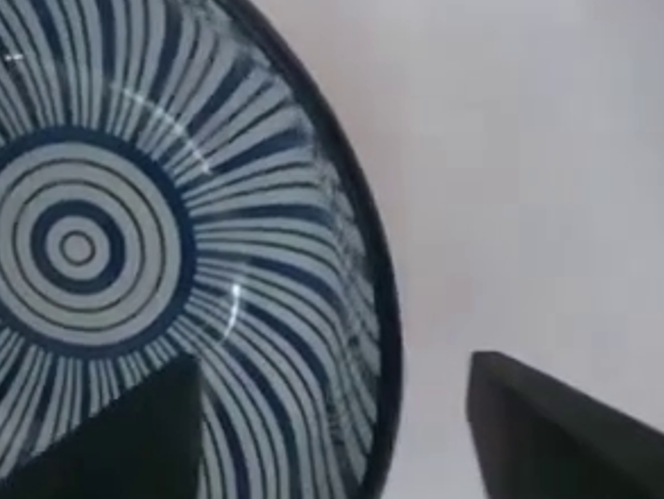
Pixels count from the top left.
Prompt: how far apart point (257,273) and point (245,203)
Report lengths in mm. Return JSON.
Response: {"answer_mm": 13}

Prompt: How far does point (529,91) lie from the point of view of this shot in mm? Return JSON.
Response: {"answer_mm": 135}

Prompt: Tell me the distance from the camera to point (80,103). Report lengths in mm. Return JSON.
Response: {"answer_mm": 128}

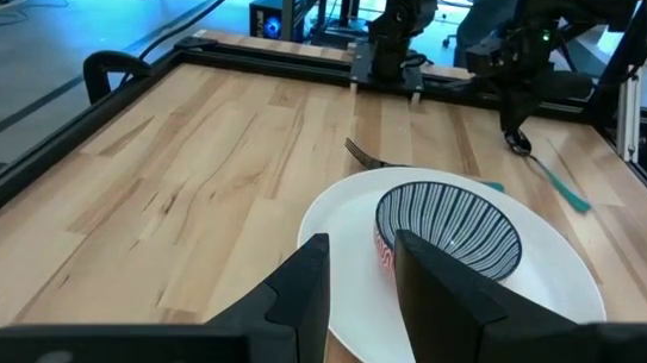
Prompt: how far apart point (250,139) and point (470,315)
Report lengths in mm. Return JSON.
Response: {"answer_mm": 465}

Prompt: How far does point (379,67) lie from the point of view of this shot in mm? Return JSON.
Response: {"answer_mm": 657}

Prompt: Tell me the distance from the camera to point (319,313). Report lengths in mm. Return JSON.
Response: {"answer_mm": 79}

